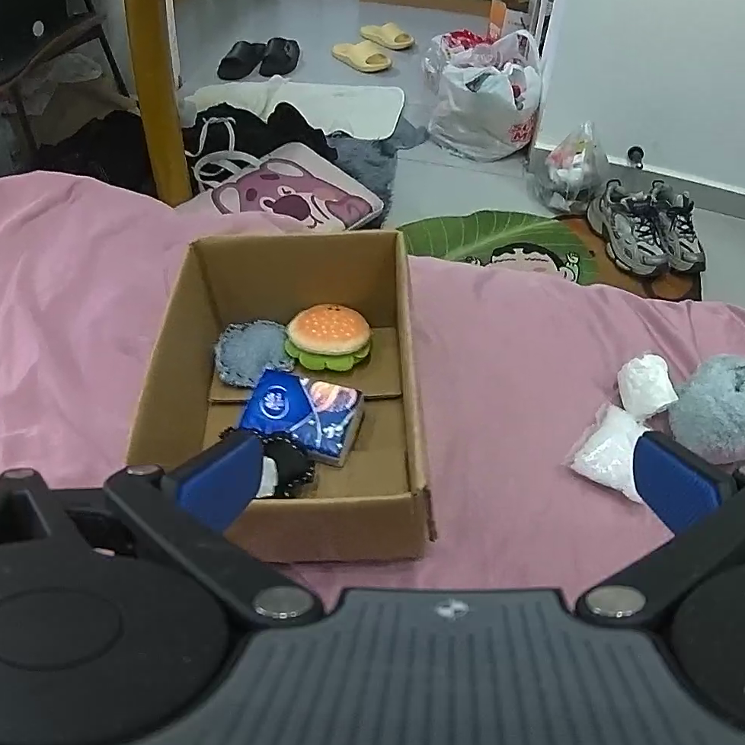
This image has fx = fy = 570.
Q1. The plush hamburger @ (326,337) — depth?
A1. About 0.355 m.

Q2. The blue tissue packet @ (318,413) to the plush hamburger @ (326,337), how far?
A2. About 0.054 m.

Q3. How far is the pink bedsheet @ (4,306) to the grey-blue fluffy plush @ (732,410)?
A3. About 0.559 m.

